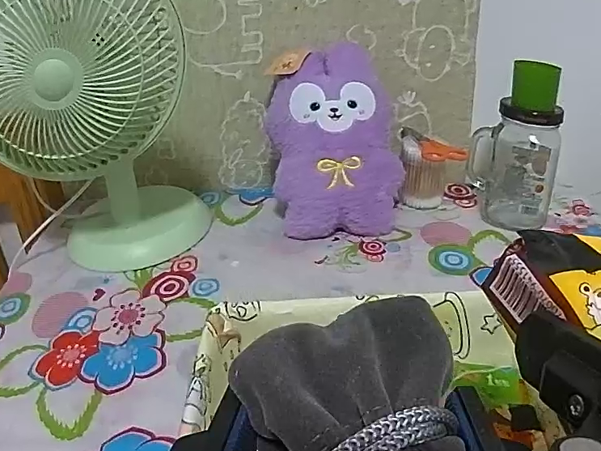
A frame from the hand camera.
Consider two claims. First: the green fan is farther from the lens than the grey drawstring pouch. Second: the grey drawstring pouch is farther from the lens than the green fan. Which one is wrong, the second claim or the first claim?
the second claim

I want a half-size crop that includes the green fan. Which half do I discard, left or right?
right

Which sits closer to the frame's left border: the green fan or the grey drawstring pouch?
the green fan

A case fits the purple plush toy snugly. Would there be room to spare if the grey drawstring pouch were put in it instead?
yes

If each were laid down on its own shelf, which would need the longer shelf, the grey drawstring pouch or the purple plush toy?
the purple plush toy

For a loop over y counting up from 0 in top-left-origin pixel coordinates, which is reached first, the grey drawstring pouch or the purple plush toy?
the purple plush toy

